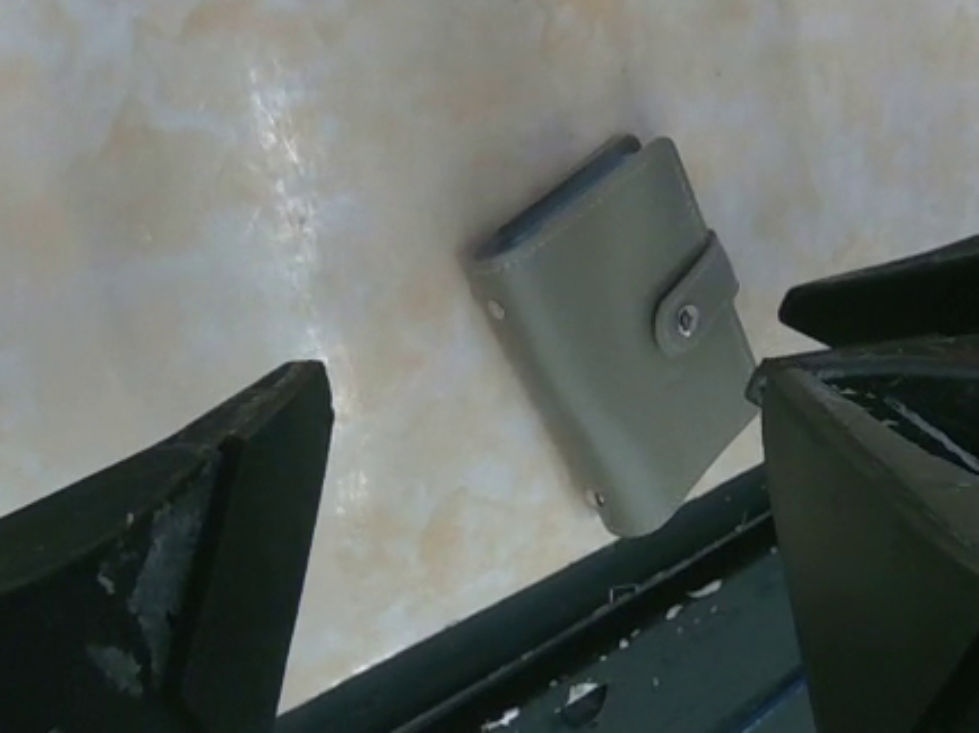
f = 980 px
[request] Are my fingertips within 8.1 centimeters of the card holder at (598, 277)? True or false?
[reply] False.
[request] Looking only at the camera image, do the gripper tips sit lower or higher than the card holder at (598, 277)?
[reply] Lower.
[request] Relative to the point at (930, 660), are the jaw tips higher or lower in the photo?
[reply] Higher.
